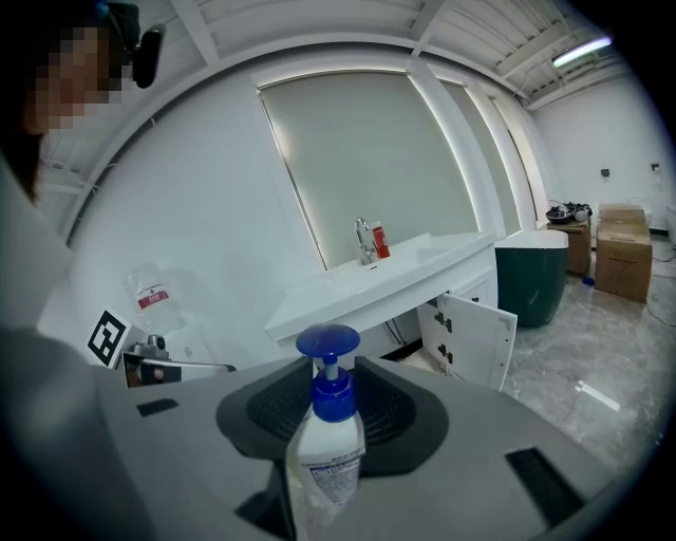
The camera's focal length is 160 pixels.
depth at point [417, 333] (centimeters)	109.4
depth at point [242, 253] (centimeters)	87.6
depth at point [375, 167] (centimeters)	105.8
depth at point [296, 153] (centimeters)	96.1
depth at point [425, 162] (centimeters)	112.2
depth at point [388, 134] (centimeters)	104.1
